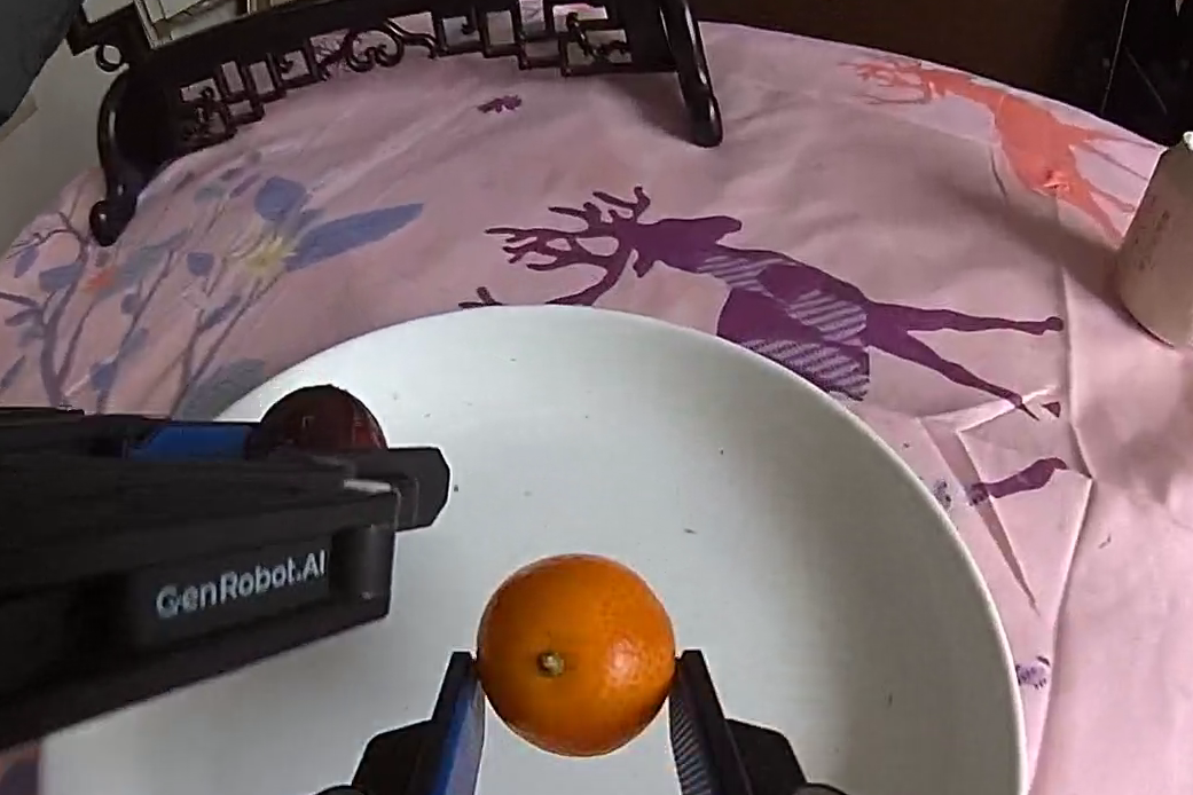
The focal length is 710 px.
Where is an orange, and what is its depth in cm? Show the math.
Location: (578, 655)
Edges: (531, 562), (623, 747)
Size in pixels = √((623 - 531)² + (747 - 562)²) = 207 px
True size ≈ 3.2 cm
Distance = focal length · true size / size in pixels = 710 · 3.2 / 207 = 11.0 cm
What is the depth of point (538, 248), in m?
0.281
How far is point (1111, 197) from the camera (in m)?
0.296
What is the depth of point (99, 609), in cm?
5.5
